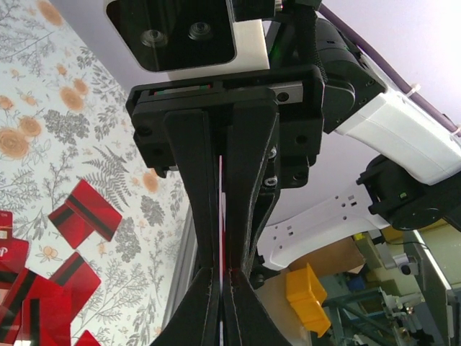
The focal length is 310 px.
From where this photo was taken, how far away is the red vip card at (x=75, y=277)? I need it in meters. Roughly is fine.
0.38m
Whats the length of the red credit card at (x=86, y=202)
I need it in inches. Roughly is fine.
3in
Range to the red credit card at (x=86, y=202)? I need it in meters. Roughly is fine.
0.44m
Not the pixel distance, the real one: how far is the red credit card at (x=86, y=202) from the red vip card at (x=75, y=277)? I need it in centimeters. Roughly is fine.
10cm
